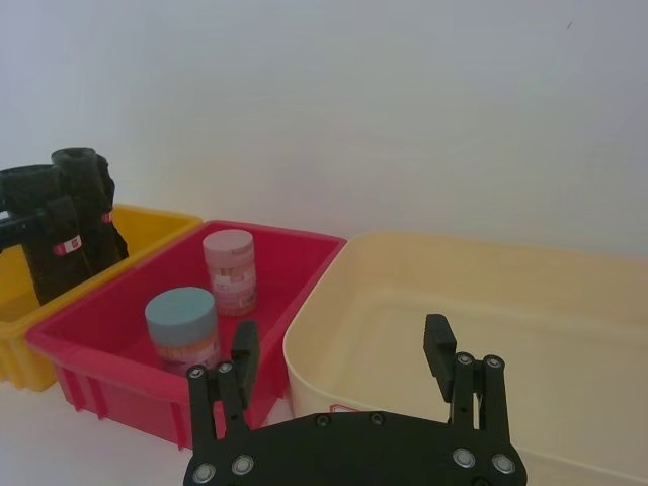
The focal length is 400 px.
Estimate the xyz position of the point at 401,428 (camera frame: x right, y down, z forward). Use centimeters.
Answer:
(2.1, 5.2, 11.1)

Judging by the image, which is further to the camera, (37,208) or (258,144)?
(258,144)

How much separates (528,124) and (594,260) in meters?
0.146

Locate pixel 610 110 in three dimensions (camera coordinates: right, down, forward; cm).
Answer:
(26.2, -12.2, 36.4)

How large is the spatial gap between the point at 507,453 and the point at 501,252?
331mm

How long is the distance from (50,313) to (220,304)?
147 millimetres

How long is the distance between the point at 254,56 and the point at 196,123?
13.2 centimetres

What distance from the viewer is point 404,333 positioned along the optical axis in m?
0.397

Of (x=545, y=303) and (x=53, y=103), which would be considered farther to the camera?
(x=53, y=103)

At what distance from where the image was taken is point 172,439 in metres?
0.286

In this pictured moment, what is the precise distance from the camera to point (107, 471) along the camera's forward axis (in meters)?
0.271

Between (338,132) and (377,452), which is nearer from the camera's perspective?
(377,452)

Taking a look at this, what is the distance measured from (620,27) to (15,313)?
648 millimetres

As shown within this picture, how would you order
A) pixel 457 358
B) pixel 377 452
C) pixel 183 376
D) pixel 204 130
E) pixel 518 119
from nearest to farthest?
pixel 377 452 → pixel 457 358 → pixel 183 376 → pixel 518 119 → pixel 204 130

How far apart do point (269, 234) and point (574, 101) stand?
1.084 feet

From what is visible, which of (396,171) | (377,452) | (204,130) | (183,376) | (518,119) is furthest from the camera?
(204,130)

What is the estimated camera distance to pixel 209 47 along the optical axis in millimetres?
479

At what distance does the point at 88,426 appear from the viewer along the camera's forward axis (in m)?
0.300

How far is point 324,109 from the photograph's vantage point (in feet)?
1.524

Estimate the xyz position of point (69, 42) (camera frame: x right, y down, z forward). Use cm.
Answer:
(-36.0, -28.2, 55.2)

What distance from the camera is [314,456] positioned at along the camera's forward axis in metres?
0.104

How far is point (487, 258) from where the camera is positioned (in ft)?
1.348

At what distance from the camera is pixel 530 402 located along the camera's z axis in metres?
0.323
